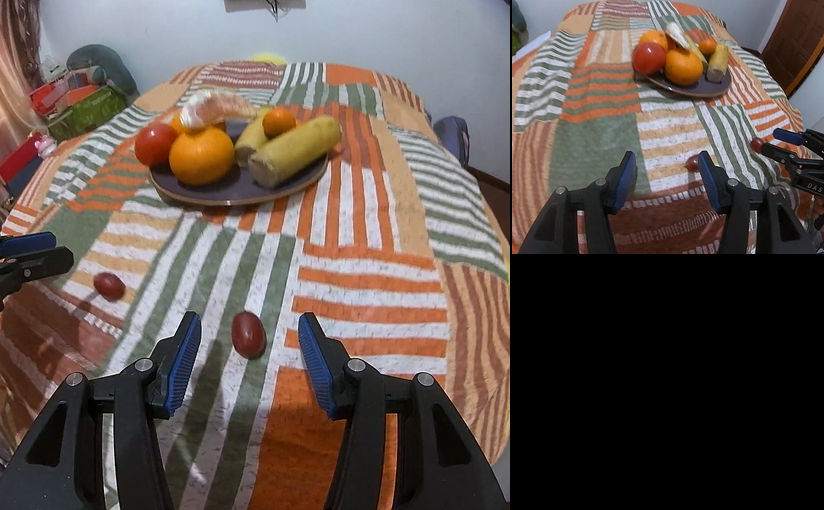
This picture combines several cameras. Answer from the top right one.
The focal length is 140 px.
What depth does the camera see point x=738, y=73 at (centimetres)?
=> I'd say 29.3cm.
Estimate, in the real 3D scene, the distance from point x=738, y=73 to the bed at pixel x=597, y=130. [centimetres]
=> 31.2cm or so.
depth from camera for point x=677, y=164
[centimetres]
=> Roughly 15.8cm from the viewpoint.
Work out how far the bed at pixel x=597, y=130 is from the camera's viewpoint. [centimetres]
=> I'd estimate 16.2cm.
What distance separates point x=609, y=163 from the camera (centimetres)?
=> It's 14.4cm away.
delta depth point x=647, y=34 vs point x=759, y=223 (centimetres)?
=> The gap is 14.9cm.
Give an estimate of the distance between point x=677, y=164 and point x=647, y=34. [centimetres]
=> The distance is about 20.9cm.
